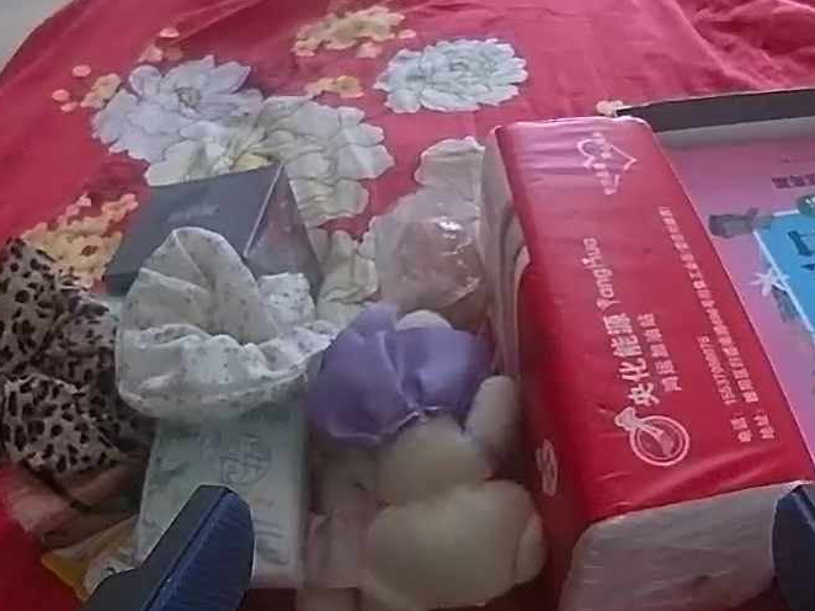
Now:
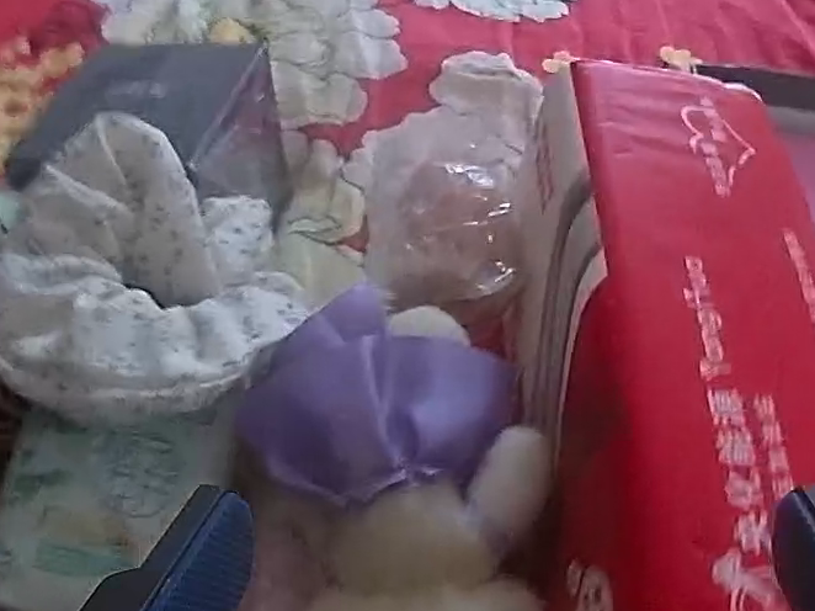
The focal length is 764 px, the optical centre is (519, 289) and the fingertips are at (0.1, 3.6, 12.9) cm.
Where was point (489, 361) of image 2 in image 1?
[466, 336]
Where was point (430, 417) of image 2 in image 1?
[430, 375]
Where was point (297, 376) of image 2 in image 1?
[338, 366]
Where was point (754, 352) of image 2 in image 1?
[638, 288]
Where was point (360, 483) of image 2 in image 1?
[388, 424]
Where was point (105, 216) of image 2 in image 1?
[191, 296]
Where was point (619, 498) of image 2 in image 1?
[551, 394]
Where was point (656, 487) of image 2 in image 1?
[572, 379]
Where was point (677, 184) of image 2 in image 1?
[576, 194]
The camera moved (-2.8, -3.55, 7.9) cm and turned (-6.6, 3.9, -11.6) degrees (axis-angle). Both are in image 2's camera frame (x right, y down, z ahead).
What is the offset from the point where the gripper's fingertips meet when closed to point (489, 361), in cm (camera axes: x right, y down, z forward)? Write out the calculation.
Match in image 1: (466, 336)
Lens distortion: small
With the camera's turn undone = (466, 336) rotated by (6.6, -3.9, 11.6) degrees = (414, 231)
Shift in y = 231 - 361 = -130 px
Pixels from centre = 231 - 289 = -58 px
Depth = (focal length * move down - pixels from centre * move ahead) / shift = (764 * (-3.55) - (-58) * 7.9) / (-130) = (-2712.2 - (-458.2)) / (-130) = -2254 / (-130) = 17.3 cm
Right of the camera = (x - centre x) * depth / focal length = (489 - 519) * 17.3 / 764 = -0.7 cm
Down from the camera = (y - centre y) * depth / focal length = (361 - 289) * 17.3 / 764 = 1.6 cm
Offset = (right, down, depth) - fingertips = (-0.7, 1.6, 17.3) - (0.1, 3.6, 12.9) = (-0.8, -2.0, 4.4) cm
Between the fingers? no
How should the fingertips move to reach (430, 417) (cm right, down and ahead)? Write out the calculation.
Match in image 1: (430, 375)
Lens distortion: small
With the camera's turn undone = (430, 375) rotated by (6.6, -3.9, 11.6) degrees = (371, 263)
Shift in y = 263 - 417 = -154 px
Pixels from centre = 263 - 289 = -26 px
Depth = (focal length * move down - pixels from centre * move ahead) / shift = (764 * (-3.55) - (-26) * 7.9) / (-154) = (-2712.2 - (-205.4)) / (-154) = -2506.8 / (-154) = 16.3 cm
Right of the camera = (x - centre x) * depth / focal length = (430 - 519) * 16.3 / 764 = -1.9 cm
Down from the camera = (y - centre y) * depth / focal length = (417 - 289) * 16.3 / 764 = 2.7 cm
Offset = (right, down, depth) - fingertips = (-1.9, 2.7, 16.3) - (0.1, 3.6, 12.9) = (-2.0, -0.9, 3.4) cm
Between the fingers? no
